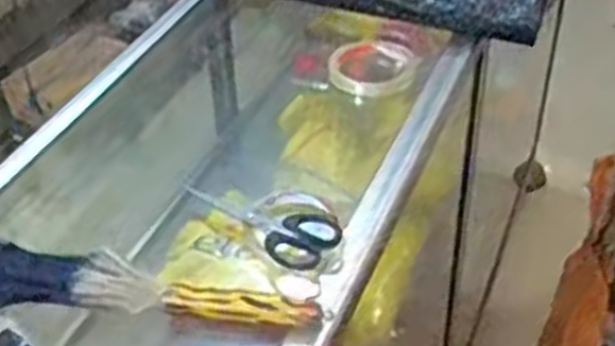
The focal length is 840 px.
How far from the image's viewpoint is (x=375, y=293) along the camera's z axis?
914 millimetres

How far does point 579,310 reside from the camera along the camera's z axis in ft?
3.26

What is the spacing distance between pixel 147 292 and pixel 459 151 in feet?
1.90

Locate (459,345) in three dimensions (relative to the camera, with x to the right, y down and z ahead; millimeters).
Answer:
(306, 349, 1740)

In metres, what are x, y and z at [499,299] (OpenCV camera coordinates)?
(0.556, 0.367, 2.493)

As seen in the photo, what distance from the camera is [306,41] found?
4.371ft

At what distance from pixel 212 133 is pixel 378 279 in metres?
0.48

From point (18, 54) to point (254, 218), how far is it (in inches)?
84.46

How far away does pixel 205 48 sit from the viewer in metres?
1.25

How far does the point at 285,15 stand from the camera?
129.0cm

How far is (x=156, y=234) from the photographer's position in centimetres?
107.4

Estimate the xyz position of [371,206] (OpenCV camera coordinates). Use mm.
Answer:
(63, 33, 847)

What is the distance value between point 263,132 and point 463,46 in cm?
43.9

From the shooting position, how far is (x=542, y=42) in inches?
84.67

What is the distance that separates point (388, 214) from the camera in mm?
772

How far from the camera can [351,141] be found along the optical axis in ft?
3.72
